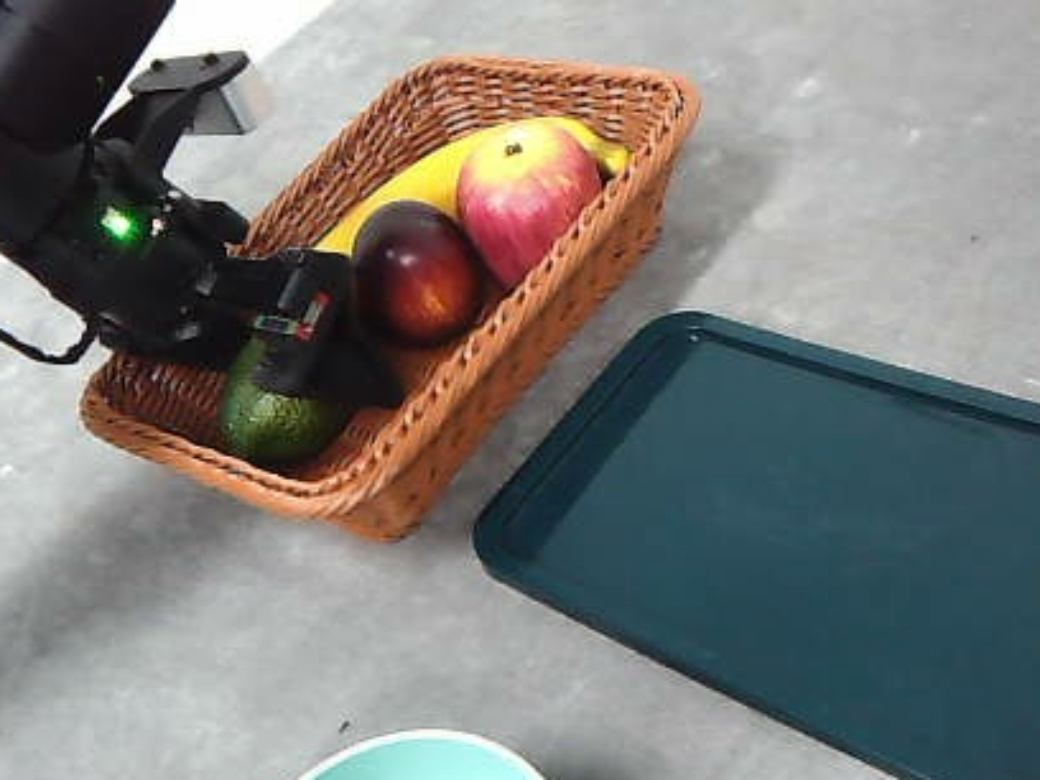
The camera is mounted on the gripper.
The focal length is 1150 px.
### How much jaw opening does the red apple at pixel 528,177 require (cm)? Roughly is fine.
6 cm

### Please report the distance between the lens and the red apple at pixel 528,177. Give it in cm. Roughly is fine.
52 cm

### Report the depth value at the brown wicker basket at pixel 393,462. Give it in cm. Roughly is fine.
44 cm

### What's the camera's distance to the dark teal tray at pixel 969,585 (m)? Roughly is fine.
0.41 m

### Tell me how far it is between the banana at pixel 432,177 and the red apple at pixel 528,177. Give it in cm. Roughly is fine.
9 cm

